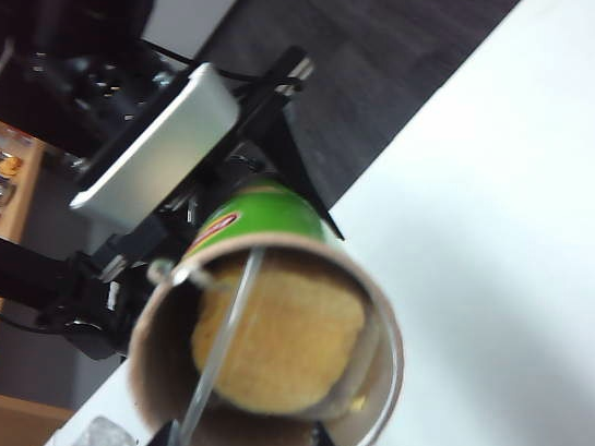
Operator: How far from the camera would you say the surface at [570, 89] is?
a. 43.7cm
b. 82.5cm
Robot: a
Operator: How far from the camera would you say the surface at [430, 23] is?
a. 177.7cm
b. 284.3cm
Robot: a
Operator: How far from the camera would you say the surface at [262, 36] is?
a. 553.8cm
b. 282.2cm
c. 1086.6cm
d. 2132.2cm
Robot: b
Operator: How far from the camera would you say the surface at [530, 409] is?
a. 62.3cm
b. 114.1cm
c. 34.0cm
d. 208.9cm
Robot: c
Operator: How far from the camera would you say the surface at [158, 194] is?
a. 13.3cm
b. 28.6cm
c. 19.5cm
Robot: c
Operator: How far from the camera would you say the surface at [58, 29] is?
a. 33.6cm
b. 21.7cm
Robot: b
